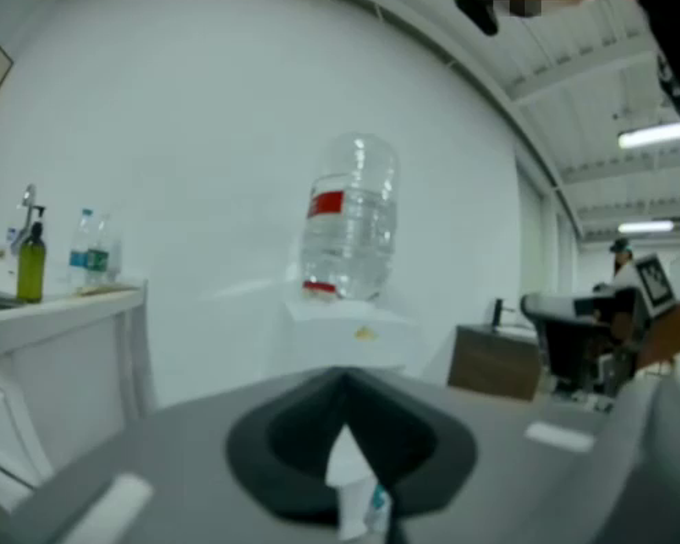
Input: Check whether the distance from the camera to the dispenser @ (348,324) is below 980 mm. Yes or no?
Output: yes
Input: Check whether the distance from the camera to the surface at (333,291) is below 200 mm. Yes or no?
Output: no
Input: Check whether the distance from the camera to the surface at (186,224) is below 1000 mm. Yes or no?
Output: yes
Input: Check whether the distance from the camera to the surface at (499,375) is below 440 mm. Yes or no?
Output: no
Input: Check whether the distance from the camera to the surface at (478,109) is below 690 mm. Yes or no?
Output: no
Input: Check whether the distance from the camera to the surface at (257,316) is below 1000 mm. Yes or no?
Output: yes
